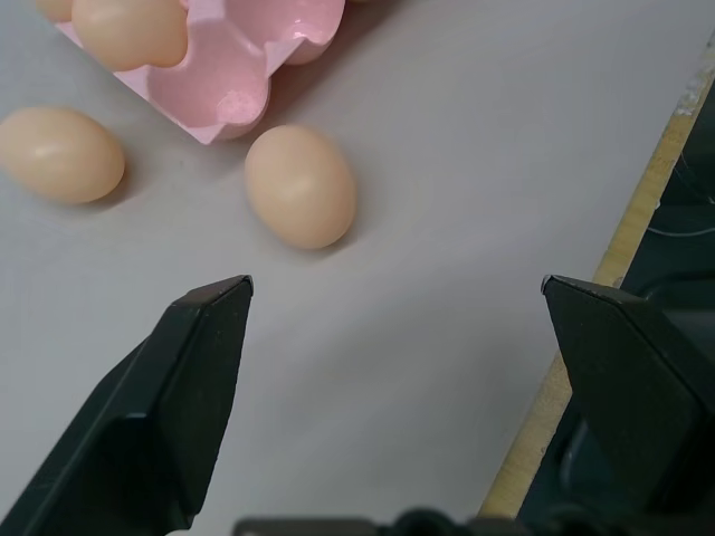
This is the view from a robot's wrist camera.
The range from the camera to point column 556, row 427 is 15.0 cm.
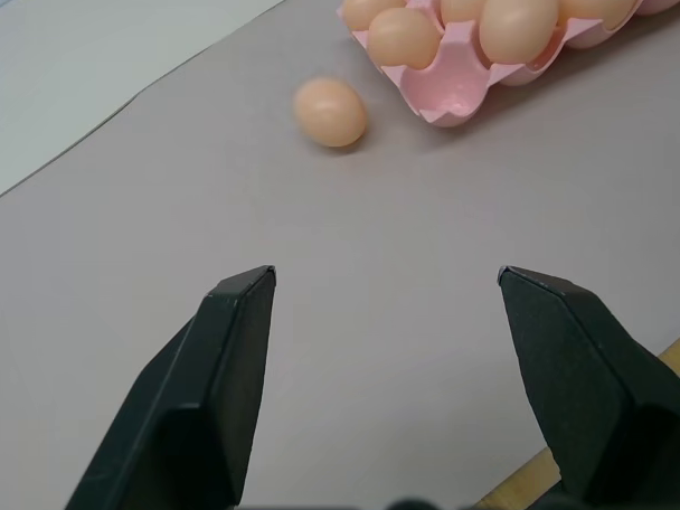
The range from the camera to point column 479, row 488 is 16.1 cm.
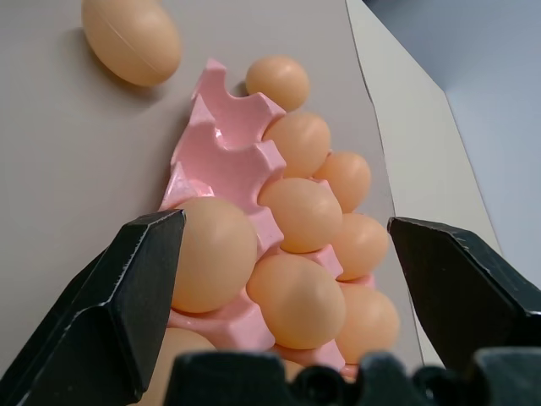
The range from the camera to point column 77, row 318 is 5.5 cm.
